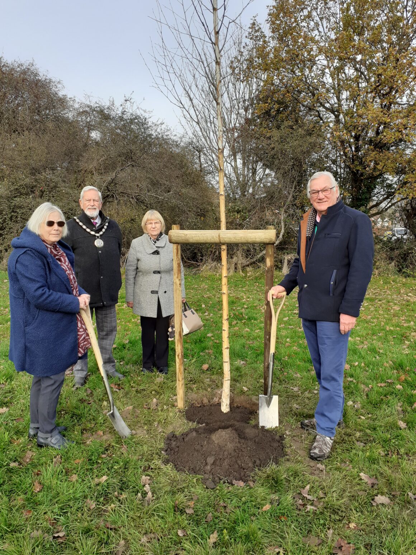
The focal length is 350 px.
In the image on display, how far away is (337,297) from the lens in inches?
117

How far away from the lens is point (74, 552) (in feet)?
7.63

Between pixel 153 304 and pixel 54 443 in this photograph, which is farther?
pixel 153 304

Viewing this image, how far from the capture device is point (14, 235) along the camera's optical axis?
1477 cm

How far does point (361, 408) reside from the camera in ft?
13.2

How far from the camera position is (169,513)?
2586mm

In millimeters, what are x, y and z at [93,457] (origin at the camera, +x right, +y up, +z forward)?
(-1036, -1627, 3170)

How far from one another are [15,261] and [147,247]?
1.83m

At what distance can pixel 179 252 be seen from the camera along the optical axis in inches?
146

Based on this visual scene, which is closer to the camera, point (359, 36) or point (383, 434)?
point (383, 434)

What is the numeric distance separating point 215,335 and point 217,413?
2736mm

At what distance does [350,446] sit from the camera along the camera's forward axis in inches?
131

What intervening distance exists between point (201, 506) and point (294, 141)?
1320cm

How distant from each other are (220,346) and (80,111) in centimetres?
1543

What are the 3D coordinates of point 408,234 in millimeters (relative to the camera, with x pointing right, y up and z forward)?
(8433, 1827, 14766)

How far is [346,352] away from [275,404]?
0.88 meters

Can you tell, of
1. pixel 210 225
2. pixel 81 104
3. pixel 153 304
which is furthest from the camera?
pixel 81 104

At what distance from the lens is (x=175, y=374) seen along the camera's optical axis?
4828mm

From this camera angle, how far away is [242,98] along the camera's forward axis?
48.9 ft

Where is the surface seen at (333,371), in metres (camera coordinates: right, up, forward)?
(1.12, -0.83, 3.11)

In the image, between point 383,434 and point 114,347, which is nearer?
point 383,434

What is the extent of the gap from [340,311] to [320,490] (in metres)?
1.44

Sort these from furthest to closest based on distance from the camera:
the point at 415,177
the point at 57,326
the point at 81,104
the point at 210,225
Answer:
1. the point at 81,104
2. the point at 210,225
3. the point at 415,177
4. the point at 57,326
